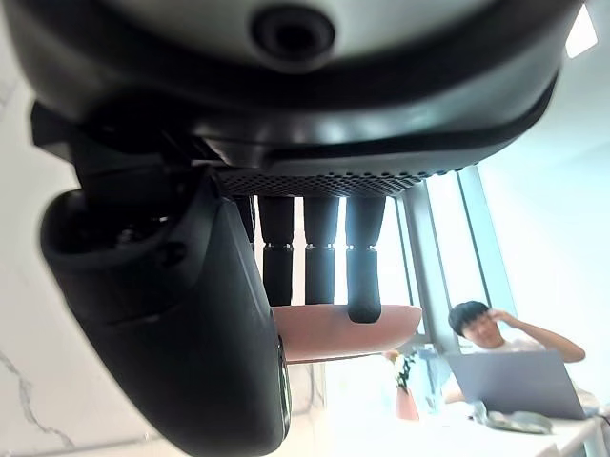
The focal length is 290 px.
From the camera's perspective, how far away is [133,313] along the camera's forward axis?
0.161 ft

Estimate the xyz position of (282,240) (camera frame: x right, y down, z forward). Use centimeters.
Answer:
(-1.1, 0.1, 14.7)

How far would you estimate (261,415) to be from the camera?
7.7 cm

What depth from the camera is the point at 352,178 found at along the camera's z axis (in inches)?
3.29

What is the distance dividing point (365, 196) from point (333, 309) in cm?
5.1

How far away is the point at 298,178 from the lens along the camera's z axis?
78 mm

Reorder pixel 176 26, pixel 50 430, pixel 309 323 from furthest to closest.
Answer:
pixel 50 430 → pixel 309 323 → pixel 176 26

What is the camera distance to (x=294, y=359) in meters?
0.124

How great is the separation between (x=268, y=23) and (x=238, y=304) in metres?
0.051

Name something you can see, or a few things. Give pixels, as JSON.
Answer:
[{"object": "plate", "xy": [353, 333]}, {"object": "person", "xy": [487, 329]}]

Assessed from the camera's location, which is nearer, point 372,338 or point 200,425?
point 200,425

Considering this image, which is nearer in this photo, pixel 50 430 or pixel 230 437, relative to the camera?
pixel 230 437

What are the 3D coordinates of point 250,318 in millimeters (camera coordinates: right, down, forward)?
(-13, 19, 68)

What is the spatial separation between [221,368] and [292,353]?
0.209ft

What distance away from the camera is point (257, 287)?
0.249 feet

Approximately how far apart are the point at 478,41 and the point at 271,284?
0.124 metres

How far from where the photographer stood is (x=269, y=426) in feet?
0.267

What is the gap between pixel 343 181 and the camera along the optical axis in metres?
0.093
